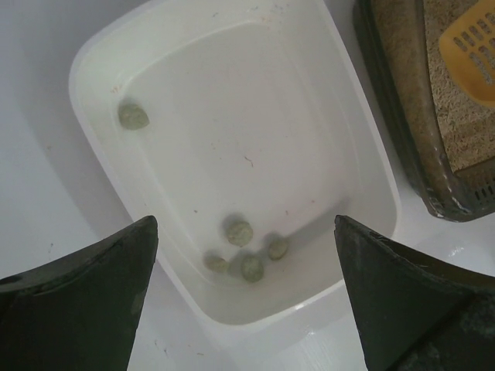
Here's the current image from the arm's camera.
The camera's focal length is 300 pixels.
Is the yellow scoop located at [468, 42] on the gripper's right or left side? Right.
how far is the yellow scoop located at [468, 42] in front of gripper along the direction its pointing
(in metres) Approx. 0.304 m.
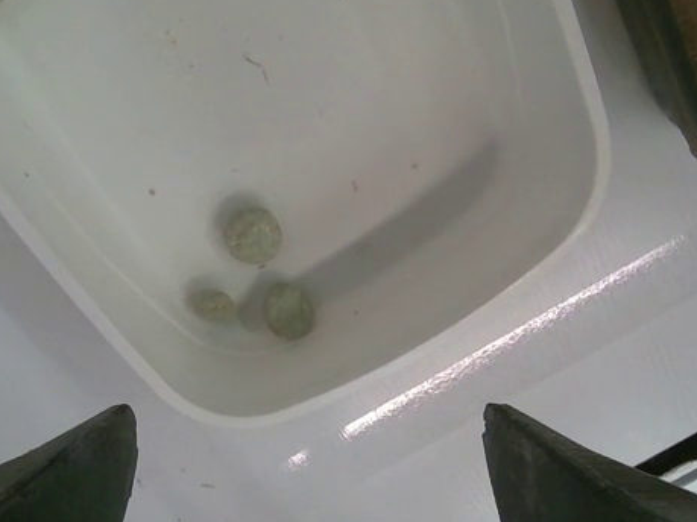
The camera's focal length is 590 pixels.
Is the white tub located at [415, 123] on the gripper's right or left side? Right.
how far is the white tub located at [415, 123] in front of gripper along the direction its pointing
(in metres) Approx. 0.248 m.
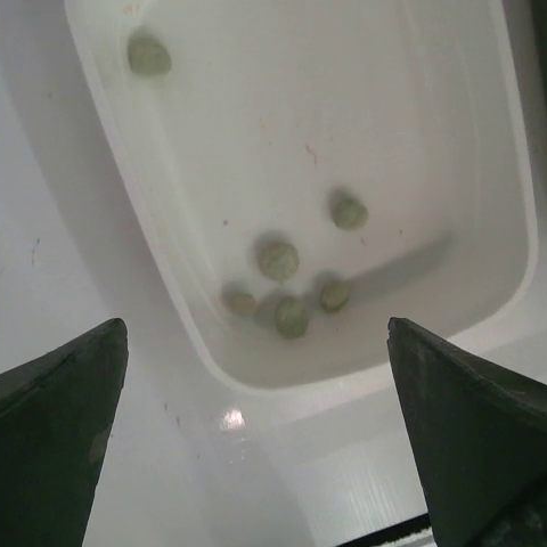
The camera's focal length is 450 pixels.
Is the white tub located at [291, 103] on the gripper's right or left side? Right.
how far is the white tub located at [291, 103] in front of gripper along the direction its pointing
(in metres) Approx. 0.265 m.
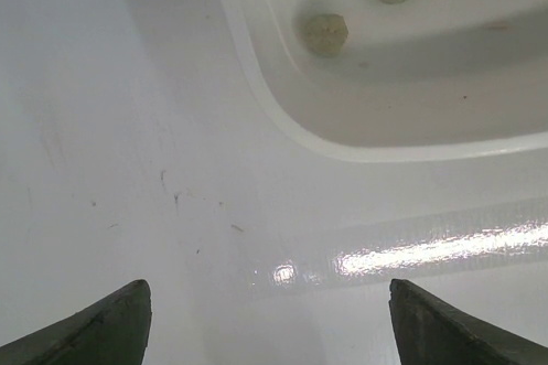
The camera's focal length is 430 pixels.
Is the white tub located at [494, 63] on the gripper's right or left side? Right.
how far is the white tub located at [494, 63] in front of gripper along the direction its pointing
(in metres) Approx. 0.157 m.
